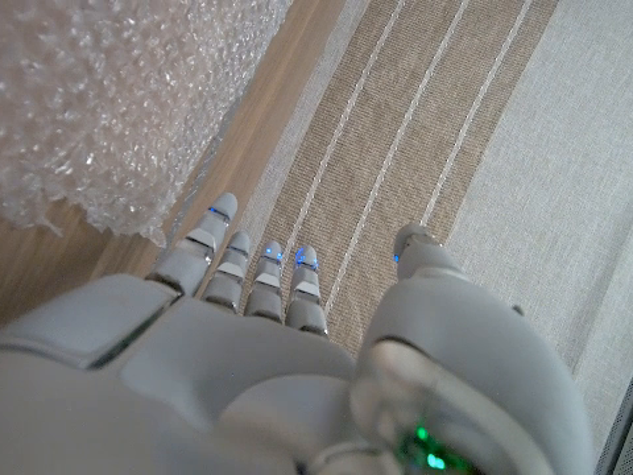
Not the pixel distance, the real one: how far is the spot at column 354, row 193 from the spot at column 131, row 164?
Roughly 439 mm

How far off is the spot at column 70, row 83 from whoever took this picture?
Roughly 108 mm

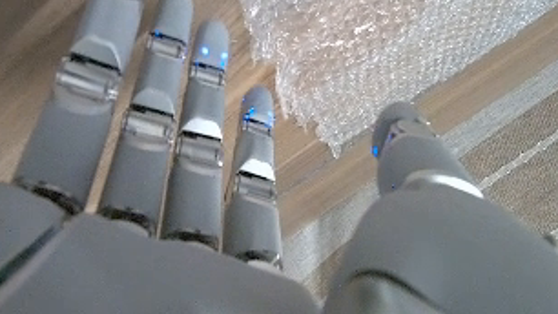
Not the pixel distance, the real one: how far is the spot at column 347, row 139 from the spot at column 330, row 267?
Roughly 380 mm

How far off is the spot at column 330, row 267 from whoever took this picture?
Roughly 775 mm

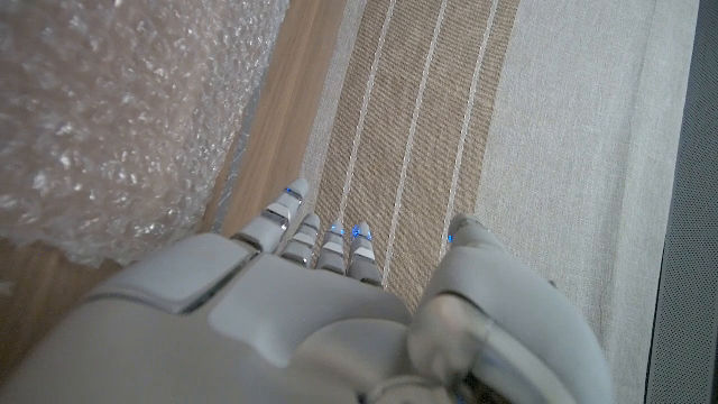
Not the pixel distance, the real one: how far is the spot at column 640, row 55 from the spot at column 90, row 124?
Roughly 950 mm

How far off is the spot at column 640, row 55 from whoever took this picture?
Roughly 586 mm

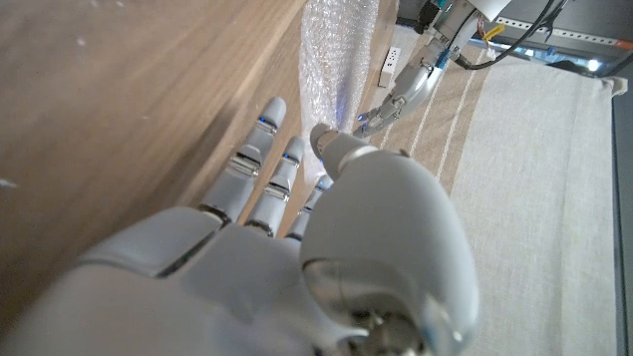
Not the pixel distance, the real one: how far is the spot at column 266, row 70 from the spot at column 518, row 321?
Roughly 854 mm

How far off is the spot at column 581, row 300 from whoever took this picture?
Roughly 597 mm

